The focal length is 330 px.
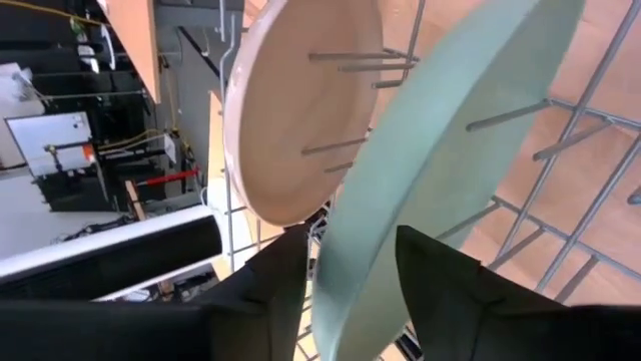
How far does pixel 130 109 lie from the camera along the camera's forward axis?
4416 millimetres

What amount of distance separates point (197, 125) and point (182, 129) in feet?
1.90

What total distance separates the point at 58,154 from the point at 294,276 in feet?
14.77

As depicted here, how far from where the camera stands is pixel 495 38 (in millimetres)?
84

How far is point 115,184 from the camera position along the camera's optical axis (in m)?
3.65

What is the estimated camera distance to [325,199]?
29.5cm

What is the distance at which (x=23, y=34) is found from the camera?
2.88 m

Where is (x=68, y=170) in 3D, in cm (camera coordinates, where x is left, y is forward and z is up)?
(287.7, 361.5, 14.2)

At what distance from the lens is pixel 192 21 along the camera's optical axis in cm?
188.1

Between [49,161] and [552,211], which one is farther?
[49,161]

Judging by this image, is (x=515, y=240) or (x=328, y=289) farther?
(x=515, y=240)

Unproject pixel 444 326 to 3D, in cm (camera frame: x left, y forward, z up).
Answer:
(-2.7, 7.3, -3.2)

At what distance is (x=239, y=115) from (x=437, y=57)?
10.9 cm

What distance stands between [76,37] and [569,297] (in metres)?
4.11

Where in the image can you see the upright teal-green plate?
(440,191)

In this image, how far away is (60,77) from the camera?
3.88 m

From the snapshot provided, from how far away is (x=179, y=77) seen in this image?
137.27 inches

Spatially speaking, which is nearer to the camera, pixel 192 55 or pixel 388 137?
pixel 388 137
